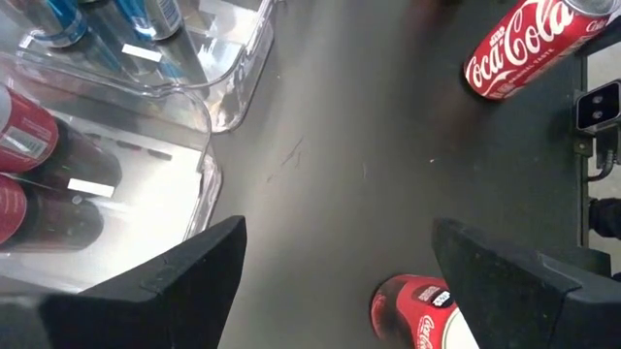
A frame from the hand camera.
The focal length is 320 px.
Operator: Horizontally in the image, is the pinkish-red can at pixel <546, 27> on the left or the right of the blue soda can at pixel <153, 15>?
Robot: right
Operator: In the image, which vertical direction moves the gripper away from the pinkish-red can at pixel <546, 27>?
Robot: down
